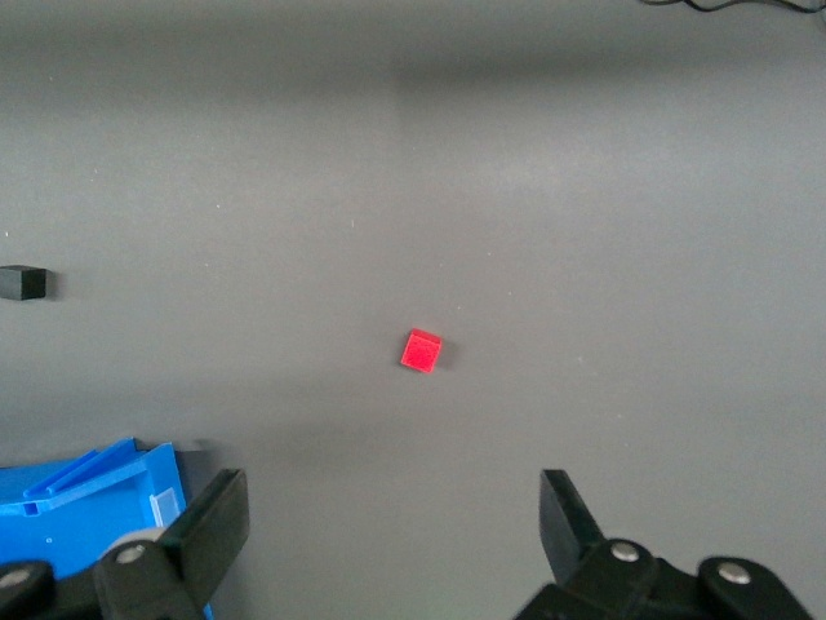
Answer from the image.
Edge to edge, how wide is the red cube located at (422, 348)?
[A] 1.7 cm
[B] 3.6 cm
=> [B]
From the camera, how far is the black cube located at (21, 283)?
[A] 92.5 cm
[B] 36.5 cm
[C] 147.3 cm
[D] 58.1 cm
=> [D]
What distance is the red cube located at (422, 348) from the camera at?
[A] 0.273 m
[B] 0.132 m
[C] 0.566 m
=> [C]
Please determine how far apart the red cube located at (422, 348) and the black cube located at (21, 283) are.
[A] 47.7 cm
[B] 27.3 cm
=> [A]
